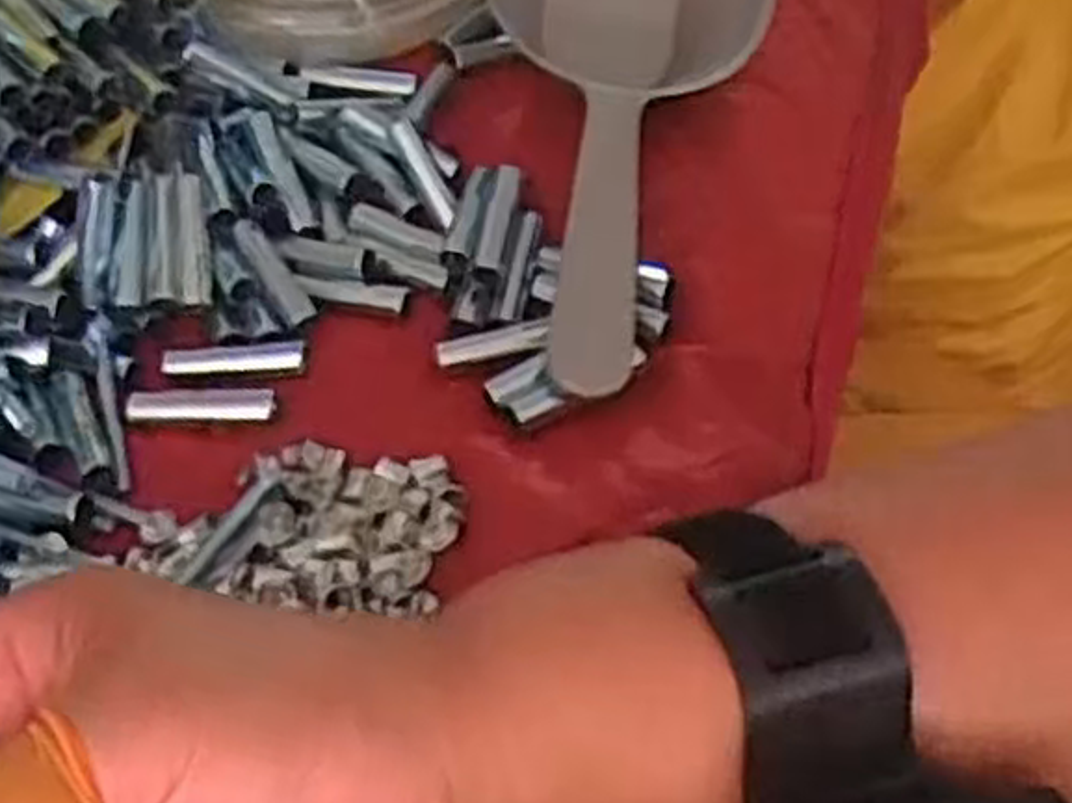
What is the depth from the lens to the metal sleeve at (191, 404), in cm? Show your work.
Edge pixels: (124, 405), (277, 405)
Physical span across the line of sight ≈ 4.9 cm
Span in pixels = 277 − 124 = 153 px
Focal length ≈ 1390 px
Distance from the camera = focal length × physical span / span in pixels = 1390 × 4.9 / 153 = 44.5 cm
